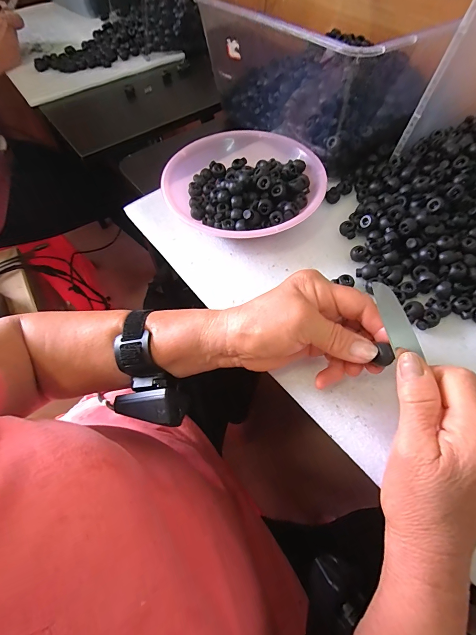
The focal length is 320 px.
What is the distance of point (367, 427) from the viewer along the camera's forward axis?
10.29 inches

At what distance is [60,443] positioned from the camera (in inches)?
8.14

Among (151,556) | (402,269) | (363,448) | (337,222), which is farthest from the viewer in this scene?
(337,222)

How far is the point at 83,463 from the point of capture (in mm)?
201

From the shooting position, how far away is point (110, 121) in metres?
0.63

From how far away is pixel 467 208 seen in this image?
13.76 inches

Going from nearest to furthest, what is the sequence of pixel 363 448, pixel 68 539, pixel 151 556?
pixel 68 539 → pixel 151 556 → pixel 363 448

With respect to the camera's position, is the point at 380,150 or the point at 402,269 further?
the point at 380,150

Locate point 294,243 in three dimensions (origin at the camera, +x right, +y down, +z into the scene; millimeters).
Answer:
(66, -87, 371)

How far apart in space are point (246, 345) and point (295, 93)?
13.85 inches

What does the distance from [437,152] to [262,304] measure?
324mm

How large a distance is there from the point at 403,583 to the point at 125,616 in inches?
6.20

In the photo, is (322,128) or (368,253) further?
(322,128)

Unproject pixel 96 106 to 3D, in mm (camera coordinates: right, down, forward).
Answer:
(-269, -402, 604)

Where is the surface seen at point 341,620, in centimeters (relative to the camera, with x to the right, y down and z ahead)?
(7.5, 22.0, 22.9)

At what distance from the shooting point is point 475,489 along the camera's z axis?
17.7cm

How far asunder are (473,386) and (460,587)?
11.6 centimetres

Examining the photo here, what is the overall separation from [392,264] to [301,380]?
0.518 feet

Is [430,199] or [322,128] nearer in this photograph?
[430,199]

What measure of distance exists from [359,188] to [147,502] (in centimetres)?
40.4

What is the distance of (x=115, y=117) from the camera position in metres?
0.63

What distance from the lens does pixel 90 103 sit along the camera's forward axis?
1.967ft

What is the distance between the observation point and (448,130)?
1.280 feet
